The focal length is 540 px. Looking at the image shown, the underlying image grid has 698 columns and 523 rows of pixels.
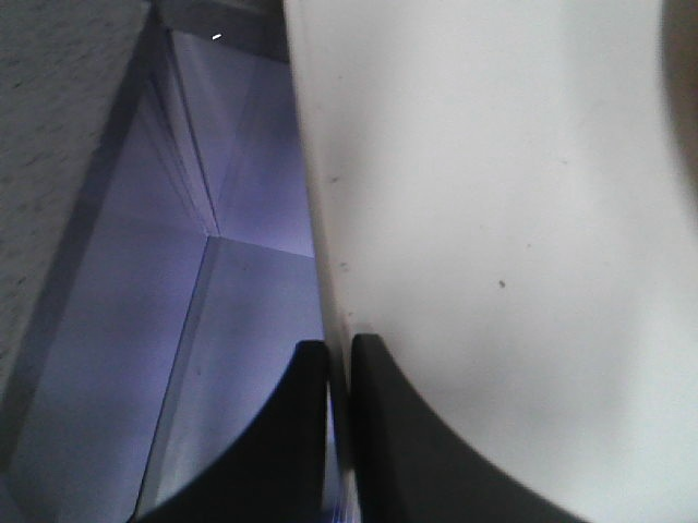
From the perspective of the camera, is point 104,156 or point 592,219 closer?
point 592,219

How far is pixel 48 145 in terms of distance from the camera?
26.5 cm

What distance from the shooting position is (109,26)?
0.294 m

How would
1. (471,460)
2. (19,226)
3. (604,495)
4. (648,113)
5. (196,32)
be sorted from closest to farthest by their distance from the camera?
(471,460)
(604,495)
(648,113)
(19,226)
(196,32)

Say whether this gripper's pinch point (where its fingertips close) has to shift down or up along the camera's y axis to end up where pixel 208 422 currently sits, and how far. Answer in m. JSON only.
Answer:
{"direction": "down", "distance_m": 0.284}

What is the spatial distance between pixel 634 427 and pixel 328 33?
14.0 cm

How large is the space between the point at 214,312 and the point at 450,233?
0.940 meters

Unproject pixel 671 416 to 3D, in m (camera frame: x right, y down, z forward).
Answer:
(0.090, 0.049, 0.148)

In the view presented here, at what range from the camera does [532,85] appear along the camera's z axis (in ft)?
0.519

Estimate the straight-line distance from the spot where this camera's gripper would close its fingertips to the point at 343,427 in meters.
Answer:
0.012

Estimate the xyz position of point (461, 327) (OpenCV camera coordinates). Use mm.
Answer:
(33, 24, 148)

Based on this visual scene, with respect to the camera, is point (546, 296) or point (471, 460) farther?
point (546, 296)

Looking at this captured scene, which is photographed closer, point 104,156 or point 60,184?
point 60,184

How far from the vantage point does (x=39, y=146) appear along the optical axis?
0.264m

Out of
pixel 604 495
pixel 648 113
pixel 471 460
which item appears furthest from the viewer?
pixel 648 113

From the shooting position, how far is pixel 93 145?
0.892ft

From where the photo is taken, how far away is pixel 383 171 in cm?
15.2

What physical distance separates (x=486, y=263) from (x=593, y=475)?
6.2 centimetres

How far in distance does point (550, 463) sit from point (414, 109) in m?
0.104

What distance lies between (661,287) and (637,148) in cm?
4.1

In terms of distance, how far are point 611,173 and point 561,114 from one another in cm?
2.3

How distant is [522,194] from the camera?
155 millimetres

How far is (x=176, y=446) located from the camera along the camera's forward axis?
3.127 feet

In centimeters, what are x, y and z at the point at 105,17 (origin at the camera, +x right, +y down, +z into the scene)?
(-12.9, -12.1, 29.6)

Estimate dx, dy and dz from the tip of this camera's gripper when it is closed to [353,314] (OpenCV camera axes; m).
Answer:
(0.004, -0.009, 0.026)

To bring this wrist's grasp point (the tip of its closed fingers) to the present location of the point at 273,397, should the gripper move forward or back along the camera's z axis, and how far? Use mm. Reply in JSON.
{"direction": "back", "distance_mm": 31}

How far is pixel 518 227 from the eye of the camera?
0.154m
